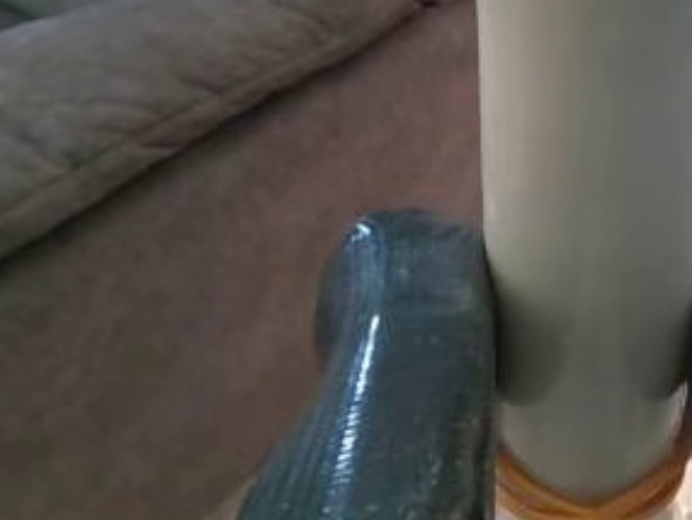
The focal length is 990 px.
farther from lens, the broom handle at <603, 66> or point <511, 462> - point <511, 462>
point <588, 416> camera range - 93 mm
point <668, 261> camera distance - 80 mm
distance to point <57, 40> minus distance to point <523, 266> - 726 mm
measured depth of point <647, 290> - 82 mm
